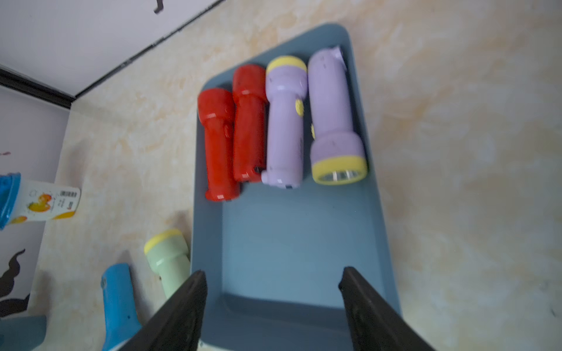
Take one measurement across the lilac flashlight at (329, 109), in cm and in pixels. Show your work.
True span ≈ 12.5 cm
Endpoints: (319, 50), (342, 184)
Span in pixels = √((342 - 319)² + (184 - 50)²) = 136 px
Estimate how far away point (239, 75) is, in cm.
22.3
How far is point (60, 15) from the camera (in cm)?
39.2
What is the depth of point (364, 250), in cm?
17.5
